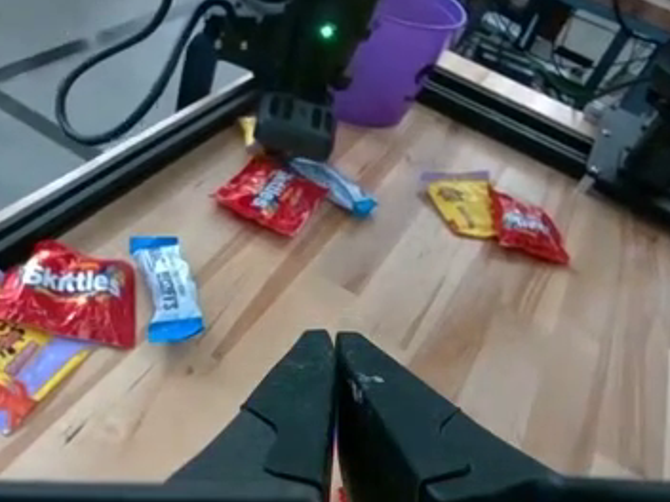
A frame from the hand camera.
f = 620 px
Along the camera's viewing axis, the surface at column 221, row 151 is 52.0 cm out.
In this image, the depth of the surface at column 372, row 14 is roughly 41.7 cm.
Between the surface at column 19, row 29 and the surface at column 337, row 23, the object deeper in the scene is the surface at column 19, row 29.
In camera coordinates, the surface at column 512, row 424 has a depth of 39.7 cm.
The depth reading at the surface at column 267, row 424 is 6.9 cm.
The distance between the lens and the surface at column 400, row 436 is 6.9 cm.
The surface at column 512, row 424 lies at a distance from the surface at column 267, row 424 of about 36.0 cm.
